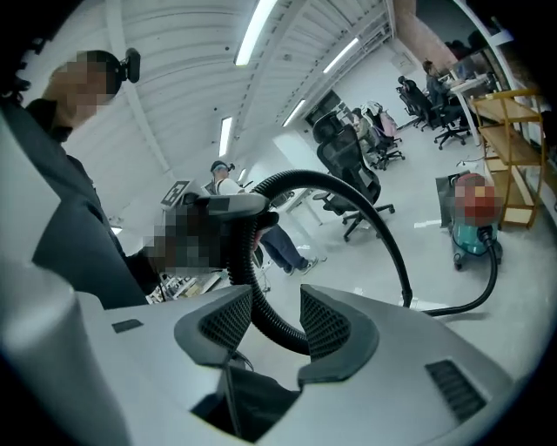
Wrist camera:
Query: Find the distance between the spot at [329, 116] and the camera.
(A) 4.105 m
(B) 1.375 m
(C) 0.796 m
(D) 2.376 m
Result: C
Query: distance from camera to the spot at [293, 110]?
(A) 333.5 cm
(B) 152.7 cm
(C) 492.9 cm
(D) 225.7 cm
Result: A
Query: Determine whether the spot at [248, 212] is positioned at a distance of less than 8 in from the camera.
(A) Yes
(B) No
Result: A
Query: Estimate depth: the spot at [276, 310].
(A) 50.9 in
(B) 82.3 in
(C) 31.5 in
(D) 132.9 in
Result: A
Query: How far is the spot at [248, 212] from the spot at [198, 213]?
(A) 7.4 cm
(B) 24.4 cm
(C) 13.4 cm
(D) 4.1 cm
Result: A
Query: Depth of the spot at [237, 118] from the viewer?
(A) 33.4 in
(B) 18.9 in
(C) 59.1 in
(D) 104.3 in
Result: D
